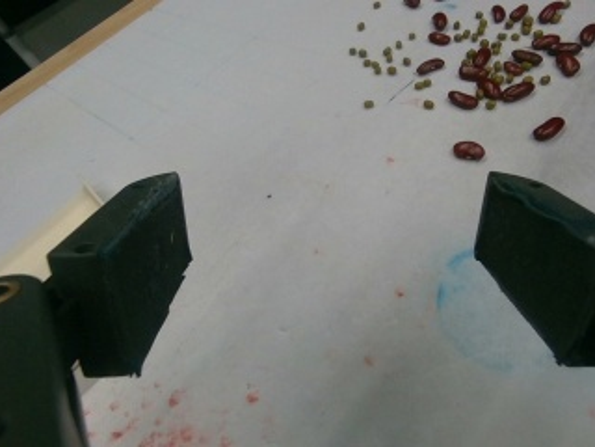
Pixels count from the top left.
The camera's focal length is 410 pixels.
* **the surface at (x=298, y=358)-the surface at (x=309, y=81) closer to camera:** the surface at (x=298, y=358)
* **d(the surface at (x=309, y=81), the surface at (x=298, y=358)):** 6.9 in
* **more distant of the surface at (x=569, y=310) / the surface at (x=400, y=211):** the surface at (x=400, y=211)
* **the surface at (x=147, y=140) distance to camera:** 10.6 in
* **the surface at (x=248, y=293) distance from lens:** 7.1 in
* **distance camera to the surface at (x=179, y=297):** 7.5 in
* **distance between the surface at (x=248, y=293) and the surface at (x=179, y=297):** 1.3 in
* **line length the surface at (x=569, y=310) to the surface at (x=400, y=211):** 4.3 in
